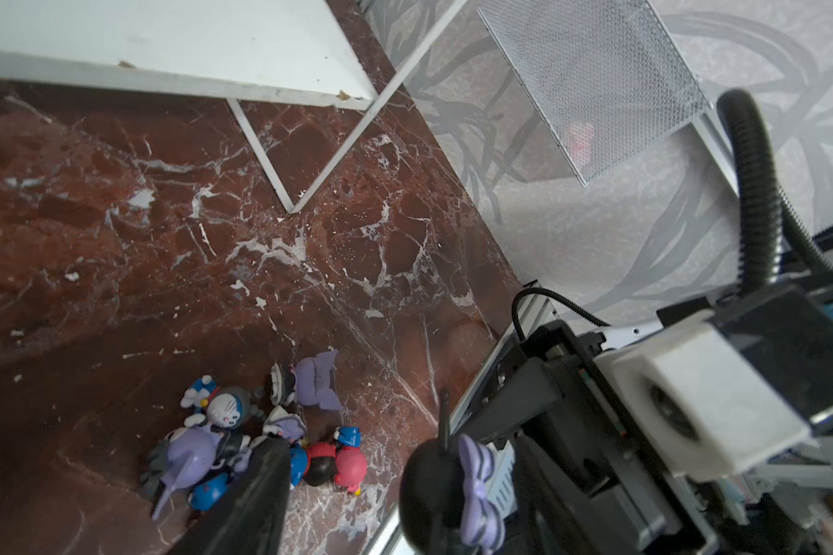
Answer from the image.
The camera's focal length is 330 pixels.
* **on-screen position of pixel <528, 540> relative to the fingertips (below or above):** below
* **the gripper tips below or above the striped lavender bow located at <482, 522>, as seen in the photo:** above
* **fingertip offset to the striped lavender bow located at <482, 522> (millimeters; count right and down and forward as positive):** (+26, +23, -4)
